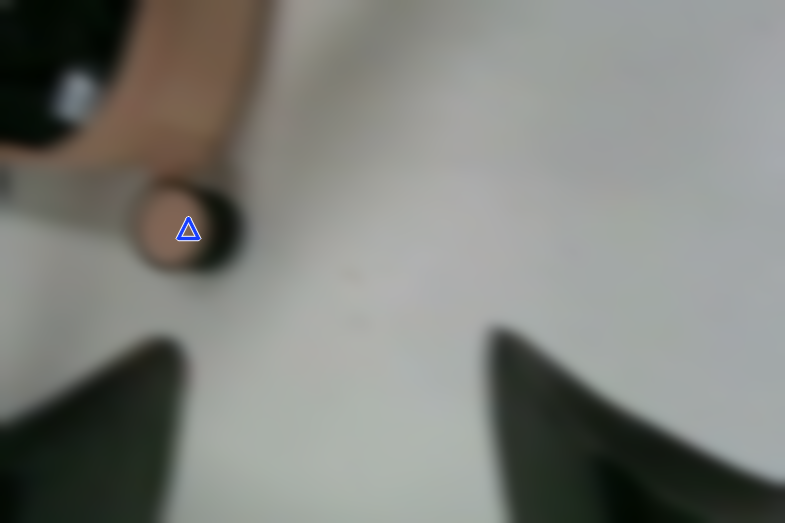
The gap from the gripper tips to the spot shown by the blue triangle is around 0.34 m.
